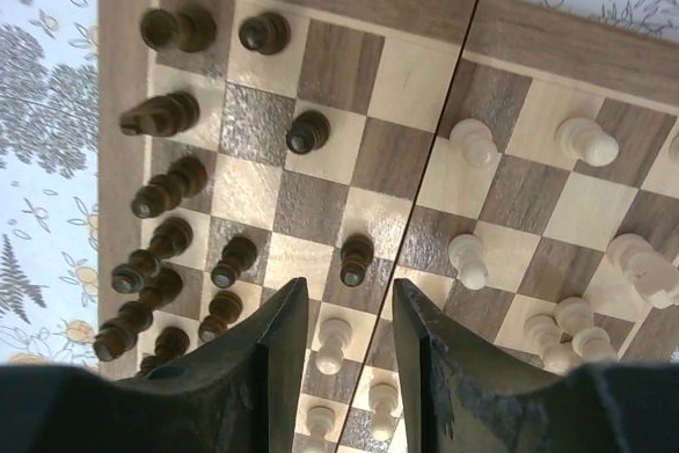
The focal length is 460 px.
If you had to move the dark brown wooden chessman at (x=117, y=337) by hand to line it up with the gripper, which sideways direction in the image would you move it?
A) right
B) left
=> A) right
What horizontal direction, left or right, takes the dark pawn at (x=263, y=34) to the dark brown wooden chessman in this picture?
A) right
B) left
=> B) left
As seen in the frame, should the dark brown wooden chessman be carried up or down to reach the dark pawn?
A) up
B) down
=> A) up
